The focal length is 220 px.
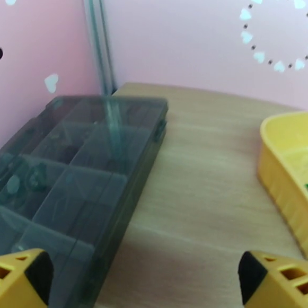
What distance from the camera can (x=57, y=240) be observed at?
0.154 m

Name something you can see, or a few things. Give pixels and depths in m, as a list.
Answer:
- organizer tray [63,182]: 0.201 m

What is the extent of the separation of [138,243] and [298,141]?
0.261 m

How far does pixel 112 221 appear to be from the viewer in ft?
0.568

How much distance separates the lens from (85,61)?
433 mm

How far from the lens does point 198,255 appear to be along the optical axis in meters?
0.196

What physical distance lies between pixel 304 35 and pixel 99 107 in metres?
0.397

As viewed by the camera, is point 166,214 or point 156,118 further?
point 156,118

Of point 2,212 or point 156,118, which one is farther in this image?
point 156,118

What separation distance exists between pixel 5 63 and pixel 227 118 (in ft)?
1.218

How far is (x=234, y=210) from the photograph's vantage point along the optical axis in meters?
0.231

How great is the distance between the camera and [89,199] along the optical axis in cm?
18.5

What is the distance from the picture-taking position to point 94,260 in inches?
5.74

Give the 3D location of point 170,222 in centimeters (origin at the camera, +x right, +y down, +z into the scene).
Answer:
(1.7, 7.2, 22.8)

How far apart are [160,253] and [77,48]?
0.405 meters

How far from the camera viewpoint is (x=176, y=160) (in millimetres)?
298

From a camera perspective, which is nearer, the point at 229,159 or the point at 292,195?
the point at 292,195

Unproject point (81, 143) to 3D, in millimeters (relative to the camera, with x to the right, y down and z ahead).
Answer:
(-82, -12, 245)
